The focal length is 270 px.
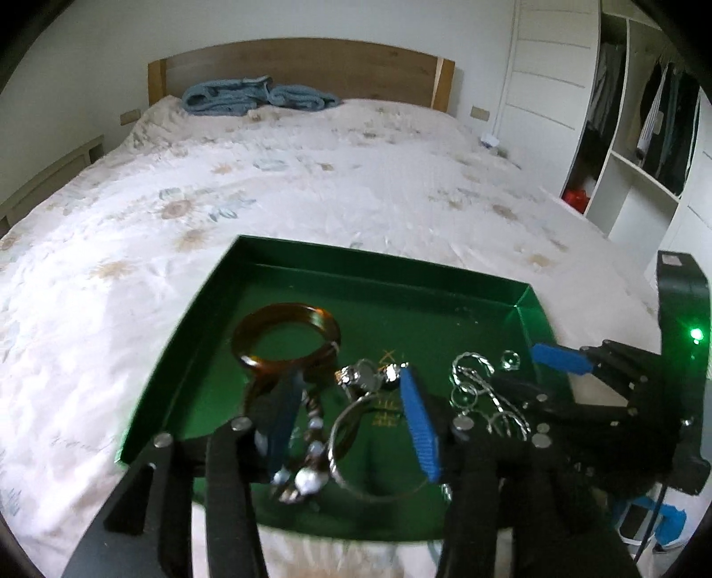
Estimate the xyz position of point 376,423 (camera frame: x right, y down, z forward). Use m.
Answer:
(0.015, 0.080, 0.163)

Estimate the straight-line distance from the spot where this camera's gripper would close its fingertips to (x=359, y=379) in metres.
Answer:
0.039

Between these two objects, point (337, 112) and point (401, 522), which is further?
point (337, 112)

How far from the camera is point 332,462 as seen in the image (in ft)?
0.420

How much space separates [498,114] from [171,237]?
2.161 meters

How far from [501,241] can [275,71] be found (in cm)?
147.6

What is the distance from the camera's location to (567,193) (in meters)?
1.163

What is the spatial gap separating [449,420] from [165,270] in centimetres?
28.7

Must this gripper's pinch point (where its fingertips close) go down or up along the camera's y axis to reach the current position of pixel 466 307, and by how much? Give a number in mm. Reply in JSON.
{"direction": "up", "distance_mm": 27}

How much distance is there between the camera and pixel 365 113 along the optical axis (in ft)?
3.314

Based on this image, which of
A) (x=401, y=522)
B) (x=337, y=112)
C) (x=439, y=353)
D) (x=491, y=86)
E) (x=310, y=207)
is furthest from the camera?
(x=491, y=86)

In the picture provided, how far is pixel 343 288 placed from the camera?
0.247 meters

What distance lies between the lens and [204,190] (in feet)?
1.267

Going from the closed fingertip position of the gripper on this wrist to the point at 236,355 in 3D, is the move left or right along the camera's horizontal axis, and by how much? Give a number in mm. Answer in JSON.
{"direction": "left", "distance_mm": 74}

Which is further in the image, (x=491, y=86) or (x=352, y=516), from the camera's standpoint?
(x=491, y=86)

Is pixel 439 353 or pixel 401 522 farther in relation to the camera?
pixel 439 353

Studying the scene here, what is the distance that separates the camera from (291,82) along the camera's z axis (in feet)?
3.634

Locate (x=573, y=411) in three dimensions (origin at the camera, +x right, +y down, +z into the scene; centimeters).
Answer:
(11.9, 6.1, 10.2)

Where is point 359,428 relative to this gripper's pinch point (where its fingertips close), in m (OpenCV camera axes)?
(0.004, 0.047, 0.029)

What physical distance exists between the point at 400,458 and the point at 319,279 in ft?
0.547

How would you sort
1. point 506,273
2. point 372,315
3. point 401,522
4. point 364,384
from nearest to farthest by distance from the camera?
point 401,522 < point 364,384 < point 372,315 < point 506,273

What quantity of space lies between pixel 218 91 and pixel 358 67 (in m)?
0.773

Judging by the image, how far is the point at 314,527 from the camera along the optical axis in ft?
0.359

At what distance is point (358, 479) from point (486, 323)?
0.591 ft

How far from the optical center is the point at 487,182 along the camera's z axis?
577 mm

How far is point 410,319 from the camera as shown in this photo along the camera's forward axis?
230 mm

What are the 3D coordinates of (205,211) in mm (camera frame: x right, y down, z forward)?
(-207, -123, 332)
